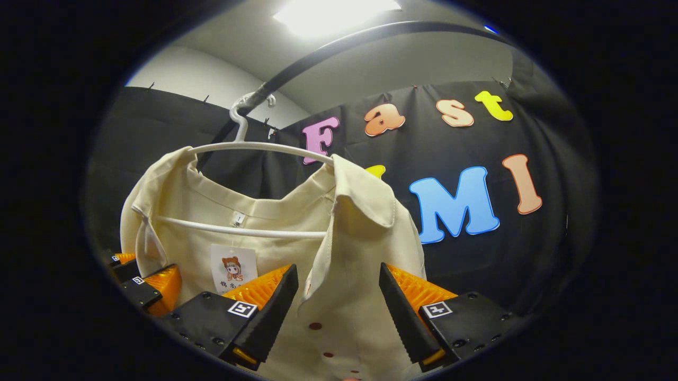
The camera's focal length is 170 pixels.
Tell me the distance from the camera to the surface at column 445, row 147.
Answer:
622 mm.
Measured from the camera, is the surface at column 312, row 124 farther than the surface at column 412, row 169?
Answer:
Yes.
Between the surface at column 279, row 92 and the surface at column 386, row 72, what's closest to the camera?
Answer:
The surface at column 386, row 72.
distance camera the surface at column 447, row 104
Answer:
659 mm.
Let me check the distance from the surface at column 279, row 92 to the surface at column 341, row 189.
Answer:
2881 mm.
distance from camera to the surface at column 341, row 189?
Answer:
125 mm.
